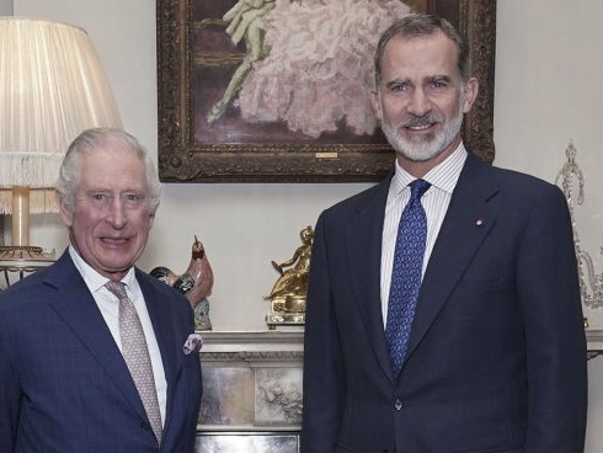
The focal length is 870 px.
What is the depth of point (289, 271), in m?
3.410
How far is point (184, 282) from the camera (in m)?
3.320
